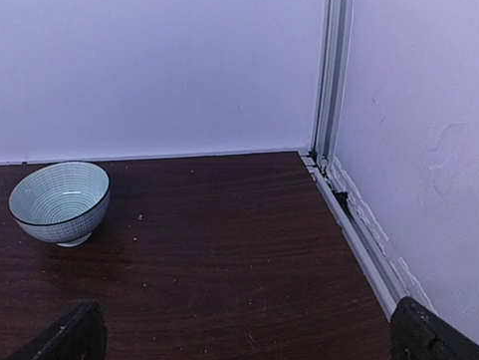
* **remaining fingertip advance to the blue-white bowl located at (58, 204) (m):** 0.215
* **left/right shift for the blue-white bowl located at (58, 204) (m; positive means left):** +0.205
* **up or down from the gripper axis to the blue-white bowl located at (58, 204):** down
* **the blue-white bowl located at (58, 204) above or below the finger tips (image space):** above
